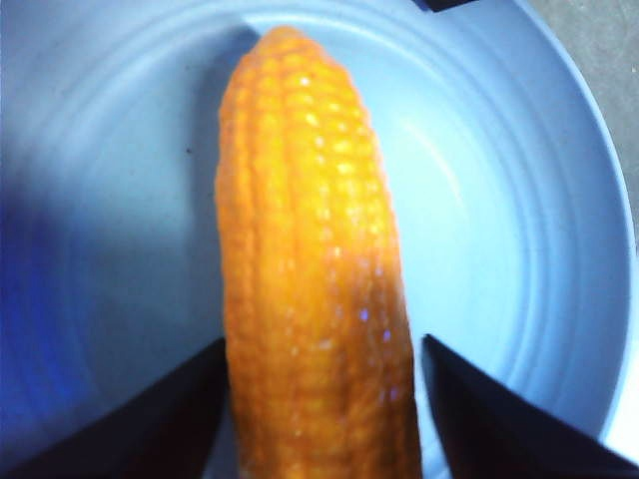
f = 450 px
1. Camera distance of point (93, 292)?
13 cm.
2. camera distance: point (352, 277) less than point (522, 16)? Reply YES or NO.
YES.
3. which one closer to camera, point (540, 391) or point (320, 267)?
Point (320, 267).
